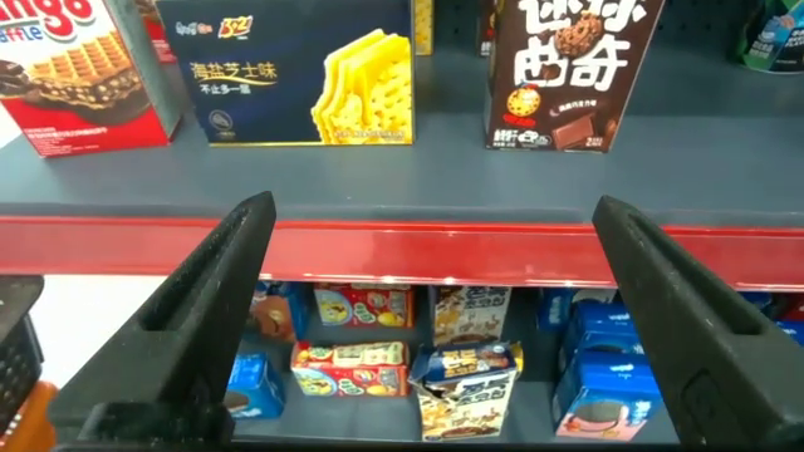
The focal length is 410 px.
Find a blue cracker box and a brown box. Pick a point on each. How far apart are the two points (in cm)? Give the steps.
Blue cracker box: pixel (297, 64), depth ≈ 27.4 cm
Brown box: pixel (570, 43), depth ≈ 25.2 cm
Gap in the image plane ≈ 17.6 cm
Depth gap = 27.4 − 25.2 = 2.2 cm
Distance = √(gap in the image plane² + depth gap²) = √(17.6² + 2.2²) = 17.7 cm
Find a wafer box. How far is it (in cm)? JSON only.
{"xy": [88, 99], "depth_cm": 29.1}
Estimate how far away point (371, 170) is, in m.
0.291
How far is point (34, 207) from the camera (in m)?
0.277
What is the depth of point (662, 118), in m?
0.326
